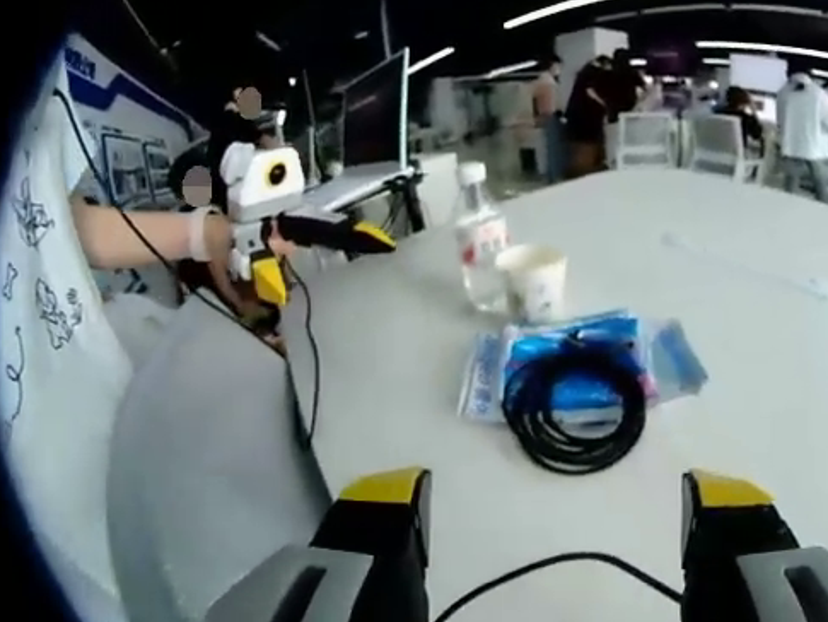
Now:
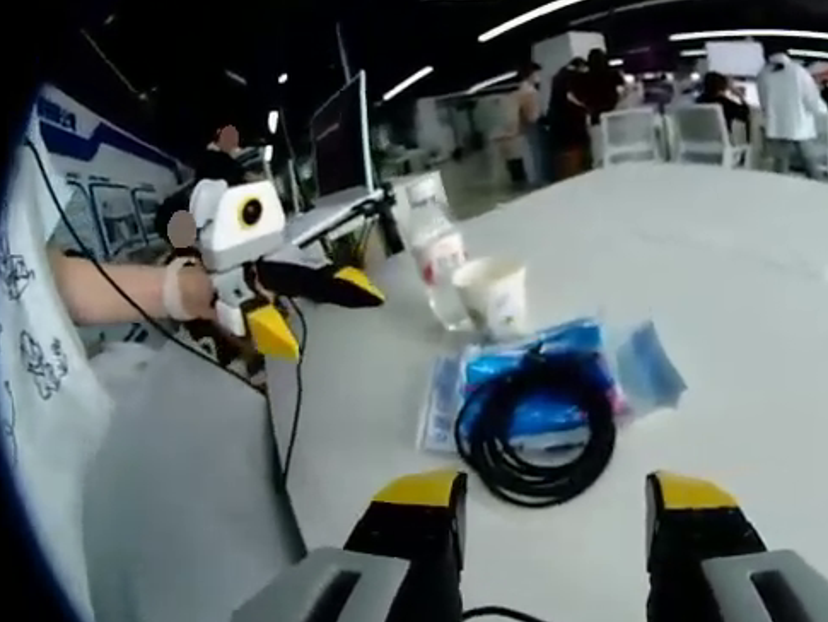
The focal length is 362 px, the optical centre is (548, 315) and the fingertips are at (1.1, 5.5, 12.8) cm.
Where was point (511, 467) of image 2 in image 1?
[551, 437]
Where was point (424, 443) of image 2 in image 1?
[464, 413]
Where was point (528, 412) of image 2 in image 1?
[568, 390]
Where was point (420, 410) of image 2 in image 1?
[462, 383]
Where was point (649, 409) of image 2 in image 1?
[674, 394]
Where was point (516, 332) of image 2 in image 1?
[550, 317]
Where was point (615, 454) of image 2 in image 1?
[645, 431]
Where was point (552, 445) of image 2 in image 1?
[588, 420]
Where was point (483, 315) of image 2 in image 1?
[522, 299]
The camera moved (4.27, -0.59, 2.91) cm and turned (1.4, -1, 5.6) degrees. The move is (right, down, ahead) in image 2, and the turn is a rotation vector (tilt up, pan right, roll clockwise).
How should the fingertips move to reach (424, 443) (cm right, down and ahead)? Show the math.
In image 1: (464, 413)
Lens distortion: too large to triangulate
Depth by eye ≈ 26.4 cm
Right of the camera ≈ -9.9 cm
Down from the camera ≈ 10.2 cm
From the fingertips = (right, down, depth) - fingertips = (-9.9, 10.2, 26.4) - (1.1, 5.5, 12.8) = (-11.0, 4.7, 13.6) cm
Is that point where the fingertips would close? no
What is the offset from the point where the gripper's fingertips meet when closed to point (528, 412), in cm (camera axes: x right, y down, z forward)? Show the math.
In image 1: (568, 390)
Lens distortion: small
Without the rotation = (568, 390) rotated by (-1.4, 1, -5.6) degrees = (582, 397)
Parallax in x = 582 - 528 = 54 px
Pixels from centre = 582 - 548 = 34 px
Depth = (focal length * move right - pixels from centre * move ahead) / parallax = (362 * 4.27 - 34 * 2.91) / 54 = (1545.74 - 98.94) / 54 = 1446.8 / 54 = 26.8 cm
Right of the camera ≈ -1.5 cm
Down from the camera ≈ 7.4 cm
From the fingertips = (right, down, depth) - fingertips = (-1.5, 7.4, 26.8) - (1.1, 5.5, 12.8) = (-2.6, 1.9, 14.0) cm
Is that point where the fingertips would close? no
